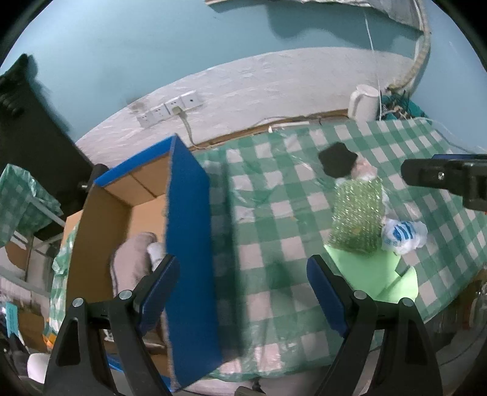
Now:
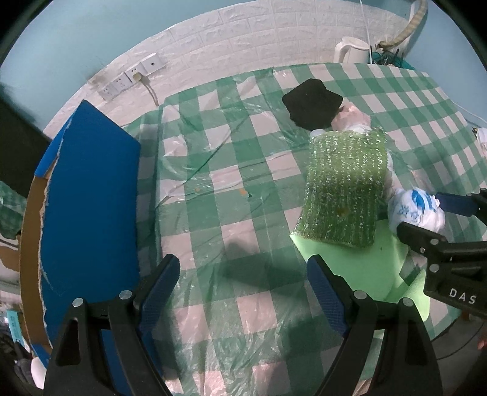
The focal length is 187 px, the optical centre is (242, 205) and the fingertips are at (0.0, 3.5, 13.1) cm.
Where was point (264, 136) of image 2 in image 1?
[305, 181]
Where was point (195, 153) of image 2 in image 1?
[258, 189]
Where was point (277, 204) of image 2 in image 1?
[315, 226]
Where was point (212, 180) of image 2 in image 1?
[272, 209]
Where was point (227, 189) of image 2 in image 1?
[283, 216]
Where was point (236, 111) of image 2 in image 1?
[284, 161]
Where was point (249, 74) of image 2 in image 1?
[291, 131]
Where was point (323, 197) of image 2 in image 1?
[344, 221]
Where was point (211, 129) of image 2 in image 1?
[268, 173]
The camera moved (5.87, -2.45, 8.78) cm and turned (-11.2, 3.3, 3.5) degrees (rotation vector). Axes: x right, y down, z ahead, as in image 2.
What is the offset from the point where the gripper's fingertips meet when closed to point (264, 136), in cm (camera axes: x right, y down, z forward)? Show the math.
Same point in image 1: (305, 181)
Lens distortion: too large to triangulate
Estimated depth ~ 20.3 cm
Right of the camera ~ 2.6 cm
Down from the camera ~ -7.9 cm
Offset = (right, down, depth) - fingertips = (2.6, -7.9, 20.3) - (0.0, 3.5, 13.1) = (2.6, -11.4, 7.2) cm
Would closing now pinch that exact spot? no
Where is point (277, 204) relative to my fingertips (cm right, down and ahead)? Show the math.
Same point in image 1: (315, 226)
Lens distortion: too large to triangulate
Estimated depth ~ 17.5 cm
Right of the camera = (x - centre x) * depth / focal length = (277 - 242) * 17.5 / 187 = 3.3 cm
Down from the camera = (y - centre y) * depth / focal length = (204 - 205) * 17.5 / 187 = -0.1 cm
Offset = (right, down, depth) - fingertips = (3.3, -0.1, 17.5) - (0.0, 3.5, 13.1) = (3.3, -3.6, 4.4) cm
Would closing now pinch that exact spot? no
